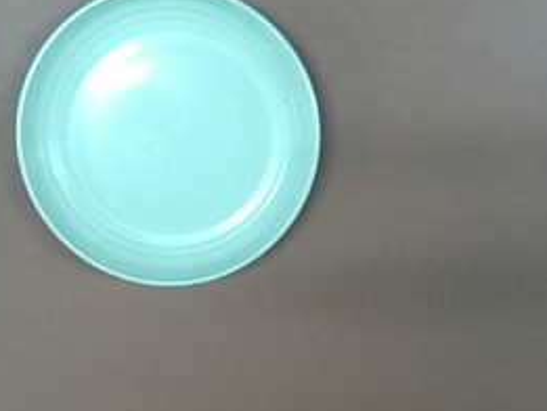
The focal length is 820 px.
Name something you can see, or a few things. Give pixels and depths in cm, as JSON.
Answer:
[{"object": "plate", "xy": [168, 133], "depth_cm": 54.9}]

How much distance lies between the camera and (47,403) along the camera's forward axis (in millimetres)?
582

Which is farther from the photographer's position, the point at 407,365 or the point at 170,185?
the point at 407,365

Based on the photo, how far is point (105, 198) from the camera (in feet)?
1.812

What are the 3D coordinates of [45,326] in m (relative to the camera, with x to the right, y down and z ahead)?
(-0.165, 0.087, 0.572)

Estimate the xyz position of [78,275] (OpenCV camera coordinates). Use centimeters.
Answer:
(-13.9, 5.0, 56.8)

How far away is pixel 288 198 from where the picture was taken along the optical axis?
1.808 ft

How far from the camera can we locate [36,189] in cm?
53.1

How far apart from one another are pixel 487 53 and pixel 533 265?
0.153 m

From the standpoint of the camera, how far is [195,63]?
0.542m

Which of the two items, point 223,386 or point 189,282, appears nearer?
point 189,282

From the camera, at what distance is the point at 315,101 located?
53.6 centimetres

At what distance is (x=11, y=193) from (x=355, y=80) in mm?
249

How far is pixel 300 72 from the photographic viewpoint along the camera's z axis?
532 millimetres

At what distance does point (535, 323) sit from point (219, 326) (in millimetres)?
228

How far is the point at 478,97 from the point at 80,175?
0.276 m

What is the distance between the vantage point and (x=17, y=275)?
0.565 meters
